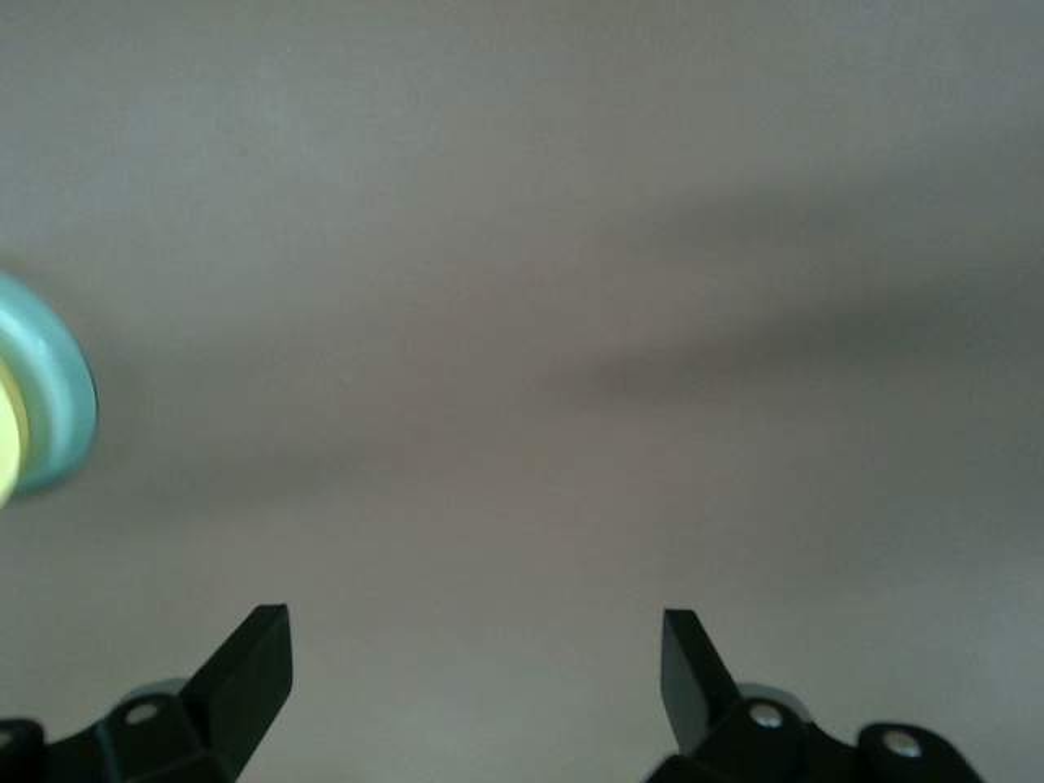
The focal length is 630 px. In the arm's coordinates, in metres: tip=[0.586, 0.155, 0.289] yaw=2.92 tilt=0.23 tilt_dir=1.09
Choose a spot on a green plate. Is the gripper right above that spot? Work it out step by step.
Green plate: pixel (48, 402)
Where the gripper would land: (531, 337)
Gap right in the image ≈ -0.338 m
Gap up in the image ≈ -0.038 m
Image right, in the arm's axes = (cos(yaw), sin(yaw)) = (cos(2.92), sin(2.92)) = (-0.976, 0.220)
Image up, in the arm's axes = (-sin(yaw), cos(yaw)) = (-0.220, -0.976)
Move = gap right × image right + gap up × image up = -0.338 × (-0.976, 0.220) + (-0.038) × (-0.220, -0.976) = (0.338, -0.037) m
New position = tip + move = (0.586, 0.155) + (0.338, -0.037) = (0.924, 0.118) m
Length of the move = √(0.338² + (-0.037)²) = 0.340 m
Lined up (within 0.02 m)? 0.340 ≥ 0.02, so no
